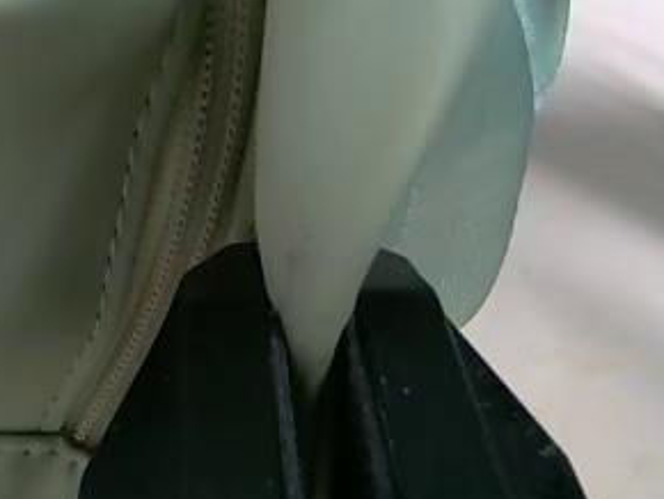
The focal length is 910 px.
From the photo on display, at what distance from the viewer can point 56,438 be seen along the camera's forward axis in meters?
0.108

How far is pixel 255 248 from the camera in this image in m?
0.082

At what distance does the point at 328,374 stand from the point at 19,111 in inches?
1.51

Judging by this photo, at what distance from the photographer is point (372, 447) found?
0.065 metres

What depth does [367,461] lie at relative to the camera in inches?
2.56

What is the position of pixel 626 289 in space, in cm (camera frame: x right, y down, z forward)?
(8.6, 1.2, 27.9)

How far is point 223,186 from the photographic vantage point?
95 millimetres

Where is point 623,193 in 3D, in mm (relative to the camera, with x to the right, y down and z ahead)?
(96, -19, 313)

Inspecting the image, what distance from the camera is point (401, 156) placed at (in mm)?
72

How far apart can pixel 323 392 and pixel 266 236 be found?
14 millimetres

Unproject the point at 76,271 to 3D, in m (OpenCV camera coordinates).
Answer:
(-0.028, 0.002, 0.097)

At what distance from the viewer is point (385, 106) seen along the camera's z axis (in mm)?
73

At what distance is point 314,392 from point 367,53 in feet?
0.092

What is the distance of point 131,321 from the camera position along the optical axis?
102 millimetres

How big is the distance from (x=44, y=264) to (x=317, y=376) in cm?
3.7

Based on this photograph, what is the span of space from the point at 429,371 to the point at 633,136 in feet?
0.962

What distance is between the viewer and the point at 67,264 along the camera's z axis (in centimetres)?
9.6
